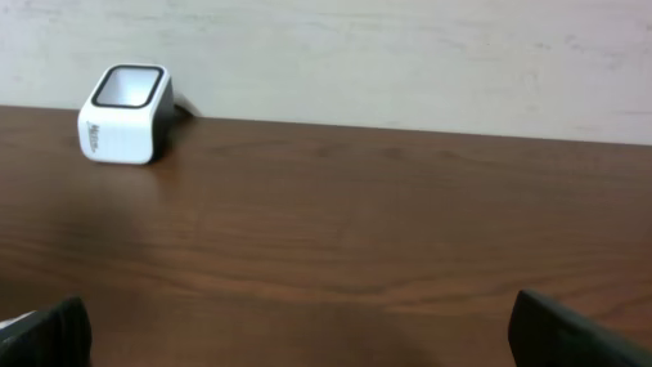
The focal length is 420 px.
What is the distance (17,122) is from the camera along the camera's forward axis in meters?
0.540

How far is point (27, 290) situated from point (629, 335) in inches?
17.42

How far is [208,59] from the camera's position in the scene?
1.813 ft

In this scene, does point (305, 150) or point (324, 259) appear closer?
point (324, 259)

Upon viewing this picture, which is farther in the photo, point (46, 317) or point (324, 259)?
point (324, 259)

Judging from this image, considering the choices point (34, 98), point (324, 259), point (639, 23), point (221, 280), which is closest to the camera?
point (221, 280)

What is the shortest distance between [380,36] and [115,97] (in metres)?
0.332

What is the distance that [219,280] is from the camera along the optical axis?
324mm

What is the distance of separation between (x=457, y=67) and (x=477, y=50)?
3.1cm

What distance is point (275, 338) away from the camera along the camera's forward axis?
0.283m

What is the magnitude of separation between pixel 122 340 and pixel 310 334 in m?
0.127

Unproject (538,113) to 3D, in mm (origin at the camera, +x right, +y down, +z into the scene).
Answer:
(287, -94, 588)

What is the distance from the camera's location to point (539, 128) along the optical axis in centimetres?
59.9

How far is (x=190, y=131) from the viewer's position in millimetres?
550

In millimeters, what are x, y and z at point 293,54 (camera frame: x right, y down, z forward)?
(-43, -170, 549)

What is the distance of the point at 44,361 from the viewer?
0.074 m

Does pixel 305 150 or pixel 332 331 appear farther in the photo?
pixel 305 150

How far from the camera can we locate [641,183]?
0.516 meters

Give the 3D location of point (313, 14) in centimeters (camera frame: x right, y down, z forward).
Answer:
(-1.7, -21.2, 52.3)

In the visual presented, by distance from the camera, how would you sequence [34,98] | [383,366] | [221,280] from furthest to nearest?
[34,98], [221,280], [383,366]

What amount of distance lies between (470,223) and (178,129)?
0.384m

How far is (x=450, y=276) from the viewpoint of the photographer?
1.155 ft

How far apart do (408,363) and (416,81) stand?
1.279ft
